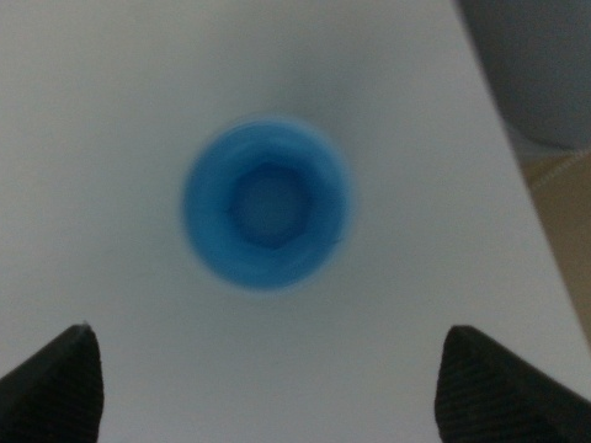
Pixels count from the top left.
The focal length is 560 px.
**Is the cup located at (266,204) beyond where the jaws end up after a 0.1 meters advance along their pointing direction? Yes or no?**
Yes.

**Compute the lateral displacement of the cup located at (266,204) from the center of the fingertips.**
0.009 meters to the right.

